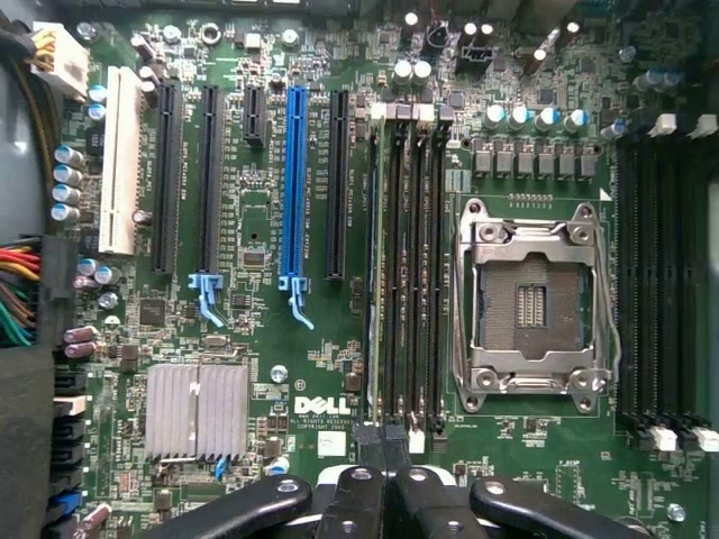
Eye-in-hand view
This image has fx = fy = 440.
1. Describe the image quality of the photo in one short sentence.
The photo is fairly evenly lit and mostly clear, with slight softness in the fine details.
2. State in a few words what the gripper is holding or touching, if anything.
Nothing clearly; its fingertips are near the memory slots.
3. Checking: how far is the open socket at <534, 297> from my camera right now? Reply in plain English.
It's 21.5 cm away.
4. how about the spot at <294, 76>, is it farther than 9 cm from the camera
Yep
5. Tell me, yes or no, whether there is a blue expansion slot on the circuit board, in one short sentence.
Yes, one of the long expansion slots is blue.
